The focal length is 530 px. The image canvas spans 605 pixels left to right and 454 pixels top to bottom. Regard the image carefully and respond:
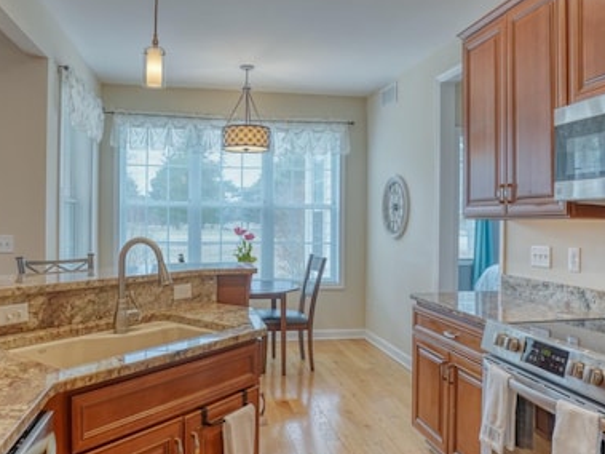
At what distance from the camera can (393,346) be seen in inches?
205

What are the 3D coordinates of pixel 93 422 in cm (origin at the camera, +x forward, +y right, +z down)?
(148, -59, 55)

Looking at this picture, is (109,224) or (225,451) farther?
(109,224)

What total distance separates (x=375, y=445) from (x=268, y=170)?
343cm

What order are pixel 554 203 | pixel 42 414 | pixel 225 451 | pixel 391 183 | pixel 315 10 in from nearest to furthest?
pixel 42 414
pixel 225 451
pixel 554 203
pixel 315 10
pixel 391 183

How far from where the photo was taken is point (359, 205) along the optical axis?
239 inches

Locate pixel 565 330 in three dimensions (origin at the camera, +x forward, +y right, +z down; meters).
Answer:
(2.14, 1.05, 0.41)

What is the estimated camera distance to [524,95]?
8.51 ft

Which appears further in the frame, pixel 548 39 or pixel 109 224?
pixel 109 224

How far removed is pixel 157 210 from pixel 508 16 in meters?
4.06

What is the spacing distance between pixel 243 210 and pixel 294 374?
79.9 inches

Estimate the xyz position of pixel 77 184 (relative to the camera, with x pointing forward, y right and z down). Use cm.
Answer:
(464, -201, -38)

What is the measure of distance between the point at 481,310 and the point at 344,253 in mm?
3522

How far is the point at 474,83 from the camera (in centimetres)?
300

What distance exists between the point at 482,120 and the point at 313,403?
230 cm

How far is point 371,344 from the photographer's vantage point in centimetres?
574

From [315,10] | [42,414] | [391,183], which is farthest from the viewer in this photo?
[391,183]

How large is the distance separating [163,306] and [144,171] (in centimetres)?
354

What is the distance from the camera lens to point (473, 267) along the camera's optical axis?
245 inches

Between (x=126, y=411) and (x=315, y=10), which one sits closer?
(x=126, y=411)

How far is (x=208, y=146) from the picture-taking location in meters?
5.69

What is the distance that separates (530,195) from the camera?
256cm

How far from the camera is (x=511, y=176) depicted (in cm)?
270
